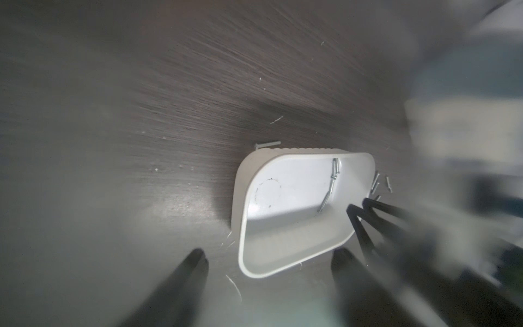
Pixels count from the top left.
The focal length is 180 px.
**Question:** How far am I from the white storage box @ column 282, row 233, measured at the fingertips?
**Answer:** about 23.3 cm

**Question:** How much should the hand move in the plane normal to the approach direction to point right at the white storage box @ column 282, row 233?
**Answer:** 3.2 cm to the right, 16.1 cm down

